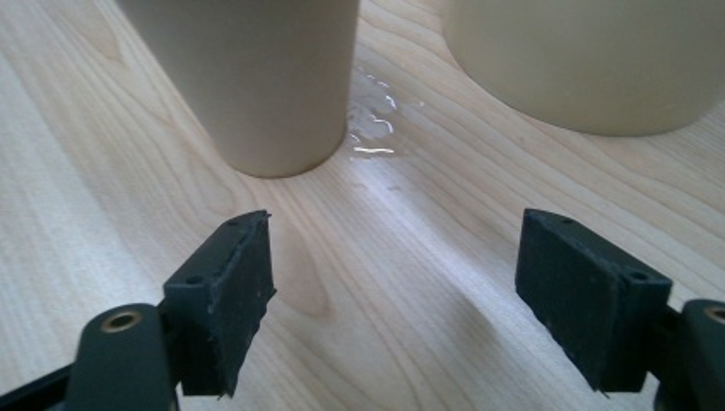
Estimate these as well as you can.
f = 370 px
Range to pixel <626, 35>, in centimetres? 11.8 centimetres.
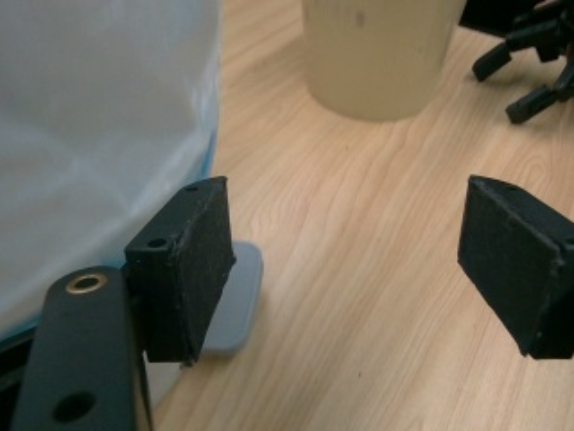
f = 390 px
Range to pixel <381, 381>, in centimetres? 21.6 centimetres.
